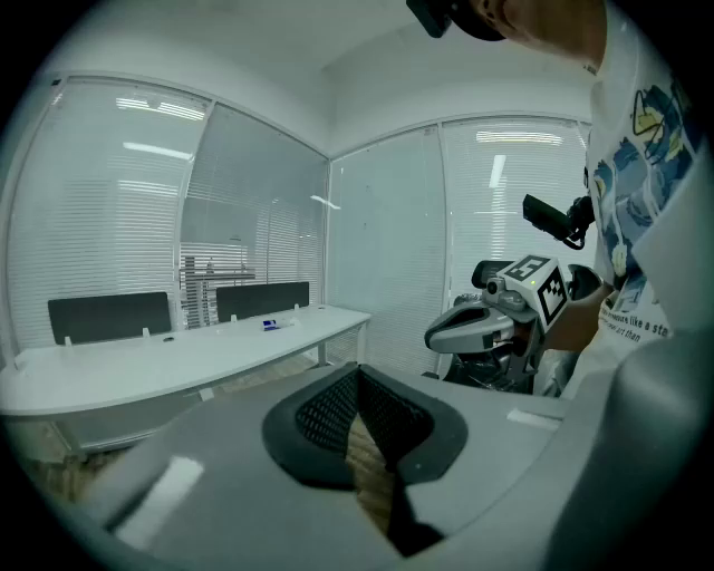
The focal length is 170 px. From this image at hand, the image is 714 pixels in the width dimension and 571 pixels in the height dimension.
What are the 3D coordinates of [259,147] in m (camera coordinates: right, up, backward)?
(-0.767, 1.065, -1.000)

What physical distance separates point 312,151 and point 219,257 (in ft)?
4.473

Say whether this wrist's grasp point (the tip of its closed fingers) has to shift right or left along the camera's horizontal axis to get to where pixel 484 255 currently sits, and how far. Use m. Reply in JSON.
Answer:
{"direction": "right", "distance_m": 0.829}

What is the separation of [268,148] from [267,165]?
160mm

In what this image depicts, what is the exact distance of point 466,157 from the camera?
3.005ft

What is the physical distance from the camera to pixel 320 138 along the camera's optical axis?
1.452 m

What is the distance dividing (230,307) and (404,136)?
1895mm

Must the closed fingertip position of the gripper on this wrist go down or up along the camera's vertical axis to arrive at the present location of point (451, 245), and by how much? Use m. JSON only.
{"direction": "up", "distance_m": 0.309}

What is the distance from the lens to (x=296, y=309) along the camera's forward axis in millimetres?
1427

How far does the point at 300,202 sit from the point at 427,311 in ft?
4.674

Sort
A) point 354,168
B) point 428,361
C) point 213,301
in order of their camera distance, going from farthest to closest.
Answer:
point 354,168 → point 428,361 → point 213,301

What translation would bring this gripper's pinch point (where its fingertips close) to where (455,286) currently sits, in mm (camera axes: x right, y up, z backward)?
(669, 33, -952)

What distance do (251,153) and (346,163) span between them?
2.946 ft

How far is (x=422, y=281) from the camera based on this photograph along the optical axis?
1186 mm

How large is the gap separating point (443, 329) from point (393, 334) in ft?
3.971

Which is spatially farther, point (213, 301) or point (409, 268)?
point (409, 268)

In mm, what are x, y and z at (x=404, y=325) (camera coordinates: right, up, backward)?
(372, -332, -1278)

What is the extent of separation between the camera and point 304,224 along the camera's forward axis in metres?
1.470

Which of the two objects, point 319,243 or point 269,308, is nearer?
point 269,308

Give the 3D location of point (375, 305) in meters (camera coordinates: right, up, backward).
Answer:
(0.155, -0.187, -1.413)

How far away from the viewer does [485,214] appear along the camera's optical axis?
91.2 centimetres

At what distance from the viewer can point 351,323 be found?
3.870 feet

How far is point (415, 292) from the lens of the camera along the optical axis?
1217 mm

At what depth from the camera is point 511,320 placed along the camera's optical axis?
159 millimetres

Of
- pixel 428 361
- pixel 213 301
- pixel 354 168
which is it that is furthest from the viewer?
pixel 354 168

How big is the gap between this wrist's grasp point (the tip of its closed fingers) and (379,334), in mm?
1361

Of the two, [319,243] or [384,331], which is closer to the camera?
[384,331]
